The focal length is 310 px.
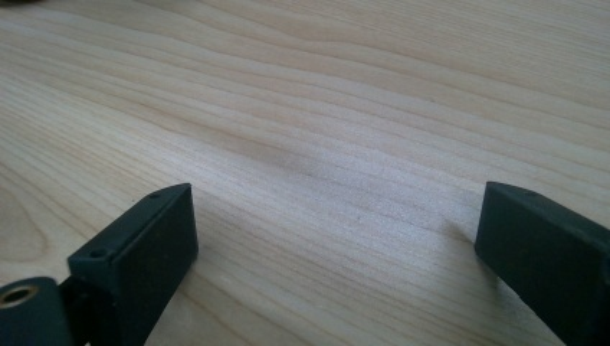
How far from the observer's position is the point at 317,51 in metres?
0.14

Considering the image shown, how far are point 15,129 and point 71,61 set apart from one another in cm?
3.8

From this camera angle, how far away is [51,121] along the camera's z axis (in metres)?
0.12

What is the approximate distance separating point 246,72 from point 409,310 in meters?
0.11

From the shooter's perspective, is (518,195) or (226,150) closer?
(518,195)

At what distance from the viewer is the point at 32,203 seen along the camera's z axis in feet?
0.35

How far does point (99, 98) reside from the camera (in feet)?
0.42

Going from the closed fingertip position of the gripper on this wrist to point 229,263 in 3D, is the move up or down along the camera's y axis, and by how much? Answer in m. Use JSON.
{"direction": "down", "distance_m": 0.021}

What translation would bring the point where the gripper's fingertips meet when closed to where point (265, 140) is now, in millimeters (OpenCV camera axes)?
(-23, -19, 5)

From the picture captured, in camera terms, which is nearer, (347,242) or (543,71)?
(347,242)

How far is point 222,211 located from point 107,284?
0.05 m

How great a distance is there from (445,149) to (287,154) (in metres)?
0.06

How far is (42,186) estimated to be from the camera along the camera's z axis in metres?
0.11

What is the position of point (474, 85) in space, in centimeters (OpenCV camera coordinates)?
(7.0, -3.6, 12.9)

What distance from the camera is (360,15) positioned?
0.496ft

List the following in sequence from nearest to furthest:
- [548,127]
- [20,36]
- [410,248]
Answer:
[410,248] < [548,127] < [20,36]

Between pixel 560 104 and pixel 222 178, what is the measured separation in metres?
0.14

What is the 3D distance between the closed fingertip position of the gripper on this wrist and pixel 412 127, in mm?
41

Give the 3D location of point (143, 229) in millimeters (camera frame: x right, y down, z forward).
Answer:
(-33, 12, 63)

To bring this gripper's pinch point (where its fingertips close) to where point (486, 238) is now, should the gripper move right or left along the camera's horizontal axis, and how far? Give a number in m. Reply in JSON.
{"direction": "right", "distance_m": 0.040}

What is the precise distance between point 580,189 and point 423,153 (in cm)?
5.3

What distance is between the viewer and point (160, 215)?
6.8 cm

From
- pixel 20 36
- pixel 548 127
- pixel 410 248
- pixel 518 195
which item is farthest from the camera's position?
pixel 20 36

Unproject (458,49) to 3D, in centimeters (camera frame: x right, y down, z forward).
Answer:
(6.9, -5.5, 13.9)

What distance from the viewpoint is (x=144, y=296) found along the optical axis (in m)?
0.06

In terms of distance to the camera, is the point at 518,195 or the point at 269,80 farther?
the point at 269,80

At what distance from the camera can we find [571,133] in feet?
0.39
